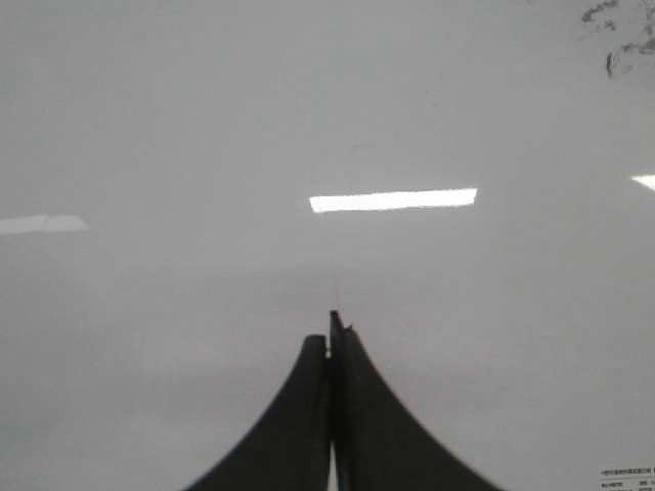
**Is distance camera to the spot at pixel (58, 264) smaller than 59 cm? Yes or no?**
yes

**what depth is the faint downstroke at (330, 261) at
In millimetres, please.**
roughly 296 mm

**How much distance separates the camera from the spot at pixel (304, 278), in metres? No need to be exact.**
roughly 0.30 m

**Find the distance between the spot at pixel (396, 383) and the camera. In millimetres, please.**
roughly 289 mm

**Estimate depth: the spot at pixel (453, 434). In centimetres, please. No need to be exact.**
roughly 28 cm

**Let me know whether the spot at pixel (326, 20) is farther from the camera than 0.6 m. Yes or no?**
no

